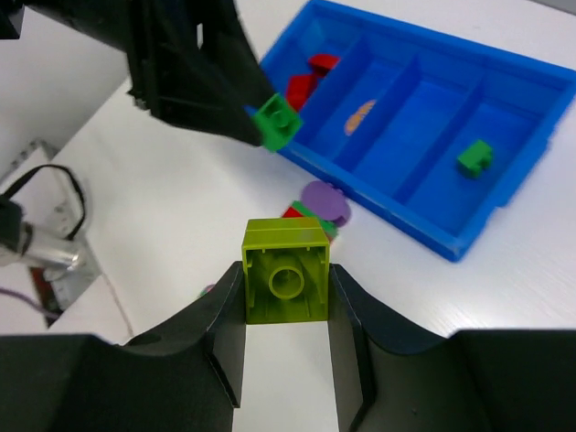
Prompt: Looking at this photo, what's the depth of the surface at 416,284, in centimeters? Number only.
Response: 39.0

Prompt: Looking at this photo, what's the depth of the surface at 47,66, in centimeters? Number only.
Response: 73.8

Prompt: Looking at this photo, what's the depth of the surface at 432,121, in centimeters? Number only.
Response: 44.3

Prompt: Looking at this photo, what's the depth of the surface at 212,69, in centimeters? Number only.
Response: 24.7

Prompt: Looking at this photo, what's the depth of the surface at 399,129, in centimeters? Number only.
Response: 45.7

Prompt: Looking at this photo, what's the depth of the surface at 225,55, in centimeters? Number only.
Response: 27.8

